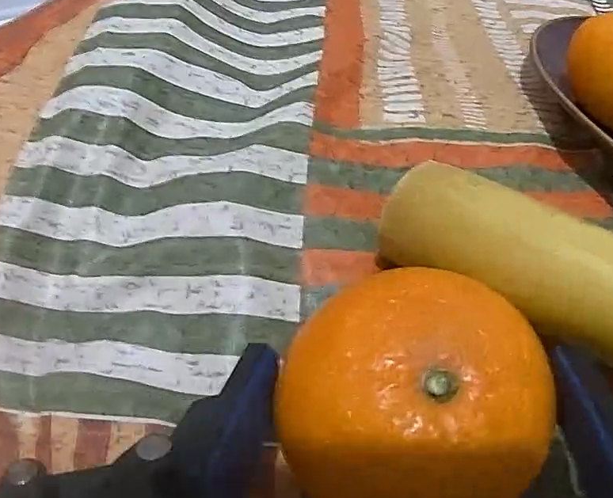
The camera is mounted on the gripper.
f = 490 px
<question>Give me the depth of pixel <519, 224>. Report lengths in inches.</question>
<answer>About 4.6 inches.</answer>
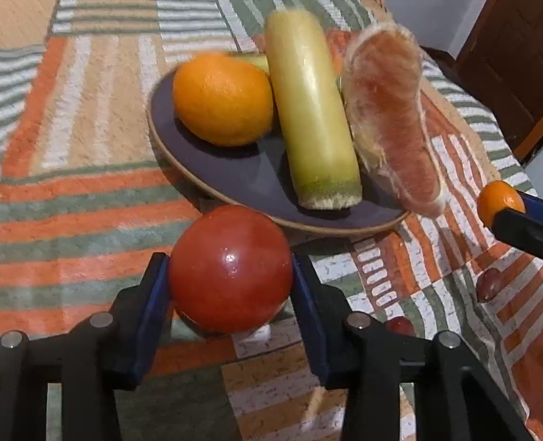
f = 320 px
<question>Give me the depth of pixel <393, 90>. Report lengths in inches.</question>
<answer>About 5.3 inches.</answer>
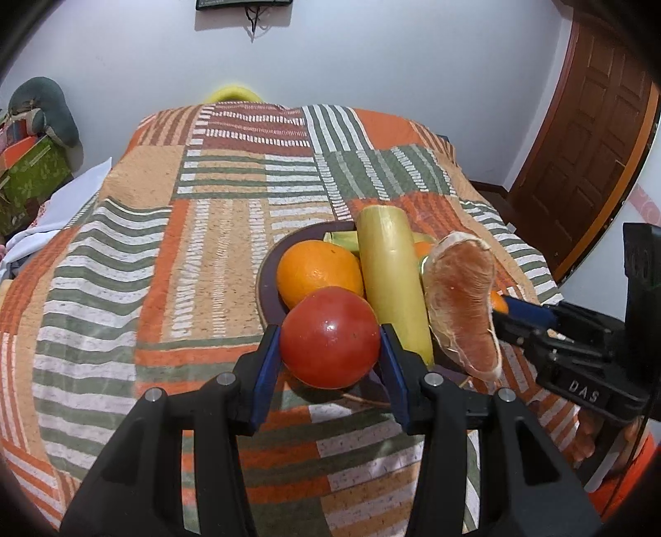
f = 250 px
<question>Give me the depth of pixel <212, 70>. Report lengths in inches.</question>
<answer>About 30.4 inches.</answer>
